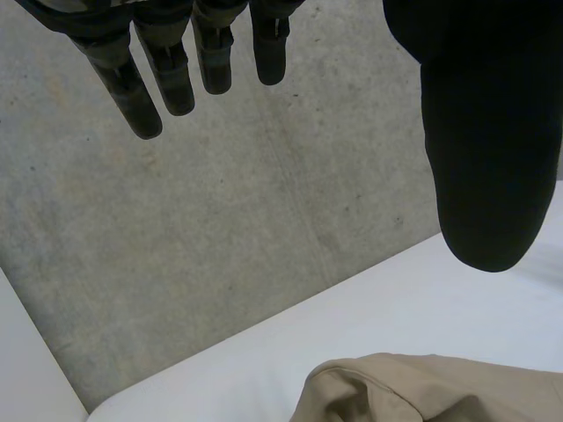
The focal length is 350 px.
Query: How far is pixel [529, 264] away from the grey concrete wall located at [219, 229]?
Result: Approx. 57.1cm.
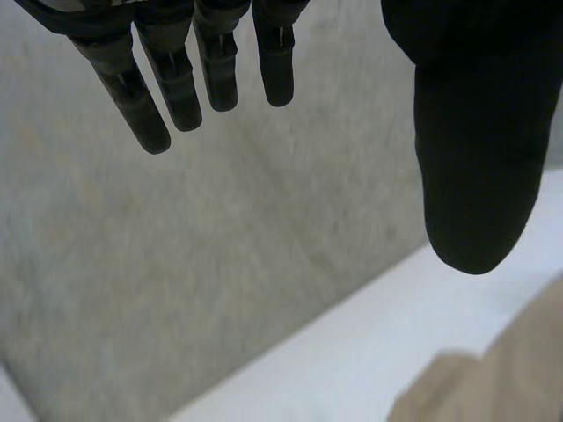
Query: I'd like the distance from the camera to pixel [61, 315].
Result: Approx. 63.0cm.
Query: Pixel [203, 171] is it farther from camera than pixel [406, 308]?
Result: Yes.
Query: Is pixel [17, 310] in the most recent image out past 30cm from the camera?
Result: Yes.
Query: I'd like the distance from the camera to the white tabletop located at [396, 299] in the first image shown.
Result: Approx. 64.9cm.
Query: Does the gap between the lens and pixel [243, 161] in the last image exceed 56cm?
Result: Yes.
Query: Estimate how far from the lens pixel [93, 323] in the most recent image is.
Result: Approx. 64.2cm.
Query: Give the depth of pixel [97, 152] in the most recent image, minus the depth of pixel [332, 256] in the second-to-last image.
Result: -13.4cm.
